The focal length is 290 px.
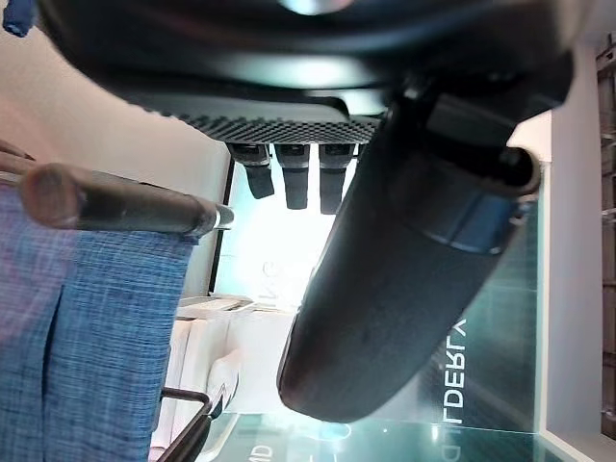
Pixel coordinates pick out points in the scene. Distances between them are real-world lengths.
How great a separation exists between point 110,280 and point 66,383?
0.109m

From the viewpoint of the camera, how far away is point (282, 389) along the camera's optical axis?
8.7 centimetres

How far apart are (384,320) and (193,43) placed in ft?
0.208

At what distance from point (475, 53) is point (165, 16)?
4.7cm

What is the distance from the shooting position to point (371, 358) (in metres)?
0.072

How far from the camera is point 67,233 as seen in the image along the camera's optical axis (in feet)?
0.983

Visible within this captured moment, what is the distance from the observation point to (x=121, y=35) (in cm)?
4.4

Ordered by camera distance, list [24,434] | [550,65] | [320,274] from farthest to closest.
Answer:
[24,434] → [320,274] → [550,65]

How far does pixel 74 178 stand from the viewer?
5.65 inches

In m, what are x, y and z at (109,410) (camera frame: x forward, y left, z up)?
(0.288, 0.210, -0.166)

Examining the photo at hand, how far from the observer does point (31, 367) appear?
0.946 feet

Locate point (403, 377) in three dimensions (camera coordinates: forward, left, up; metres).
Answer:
(0.075, -0.021, -0.035)

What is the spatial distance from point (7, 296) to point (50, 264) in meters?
0.055

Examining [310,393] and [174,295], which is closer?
[310,393]

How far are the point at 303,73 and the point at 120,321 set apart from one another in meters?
0.332

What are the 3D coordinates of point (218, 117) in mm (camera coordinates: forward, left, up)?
(65, 23, 28)

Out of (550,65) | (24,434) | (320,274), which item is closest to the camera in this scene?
(550,65)

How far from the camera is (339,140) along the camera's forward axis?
0.091 metres

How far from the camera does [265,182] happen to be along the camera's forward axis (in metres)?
0.197

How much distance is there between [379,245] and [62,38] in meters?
0.062

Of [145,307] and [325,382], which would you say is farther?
[145,307]

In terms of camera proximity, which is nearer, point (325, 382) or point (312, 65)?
point (312, 65)

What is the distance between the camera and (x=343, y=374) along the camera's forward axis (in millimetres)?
75
